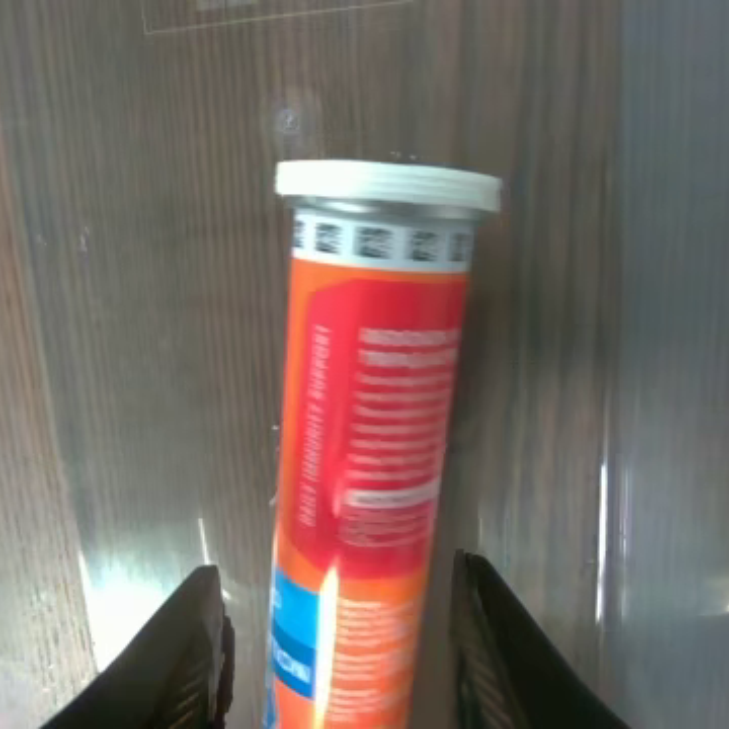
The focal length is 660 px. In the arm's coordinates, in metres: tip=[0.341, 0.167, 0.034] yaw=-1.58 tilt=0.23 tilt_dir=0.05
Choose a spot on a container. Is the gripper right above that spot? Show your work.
Container: pixel (385, 215)
Going straight down, the gripper lands at: (313, 487)
Gap right in the picture ≈ 0.010 m
Gap up in the picture ≈ 0.054 m
Picture right, in the arm's axes = (cos(yaw), sin(yaw)) = (cos(-1.58), sin(-1.58)) = (-0.009, -1.000)
Picture up, in the arm's axes = (-sin(yaw), cos(yaw)) = (1.000, -0.009)
Move = gap right * picture right + gap up * picture up = 0.010 * (-0.009, -1.000) + 0.054 * (1.000, -0.009) = (0.054, -0.010) m
New position = tip + move = (0.341, 0.167) + (0.054, -0.010) = (0.395, 0.157) m
Distance to move = sqrt(0.054^2 + (-0.010)^2) = 0.055 m
Lined up (within 0.02 m)? 0.055 >= 0.02, so no
